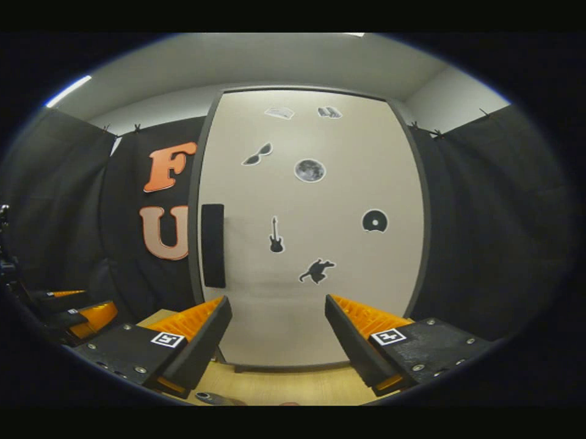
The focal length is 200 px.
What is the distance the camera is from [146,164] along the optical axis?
2.580 ft

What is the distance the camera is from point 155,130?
81.1 cm

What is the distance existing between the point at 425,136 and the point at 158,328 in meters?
1.52

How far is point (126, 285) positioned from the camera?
73.4 cm

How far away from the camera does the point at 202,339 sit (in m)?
0.08

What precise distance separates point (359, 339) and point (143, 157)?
1.21 metres

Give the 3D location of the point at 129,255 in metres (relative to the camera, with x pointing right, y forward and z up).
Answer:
(-0.878, 0.757, -0.220)

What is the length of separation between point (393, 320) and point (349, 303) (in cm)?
4.1

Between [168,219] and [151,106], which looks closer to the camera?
[168,219]

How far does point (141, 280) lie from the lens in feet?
2.53

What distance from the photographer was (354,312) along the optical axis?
11.2 cm

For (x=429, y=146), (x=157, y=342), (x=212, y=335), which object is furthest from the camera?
(x=429, y=146)

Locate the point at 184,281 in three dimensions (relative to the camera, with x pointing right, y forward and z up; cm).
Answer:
(-53.0, 79.8, -35.0)

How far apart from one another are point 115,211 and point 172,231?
43.2 centimetres

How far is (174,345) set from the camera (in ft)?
0.18

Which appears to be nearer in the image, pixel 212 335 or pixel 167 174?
pixel 212 335

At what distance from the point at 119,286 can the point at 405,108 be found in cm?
283.0

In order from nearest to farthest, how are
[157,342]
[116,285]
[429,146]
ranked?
[157,342], [116,285], [429,146]

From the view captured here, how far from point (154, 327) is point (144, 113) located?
1.93 meters

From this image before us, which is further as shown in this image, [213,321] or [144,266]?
[144,266]

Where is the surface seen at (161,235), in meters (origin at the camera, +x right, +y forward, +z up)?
(-0.633, 0.779, -0.083)

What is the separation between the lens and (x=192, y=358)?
0.190 ft

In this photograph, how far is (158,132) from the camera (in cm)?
81.1
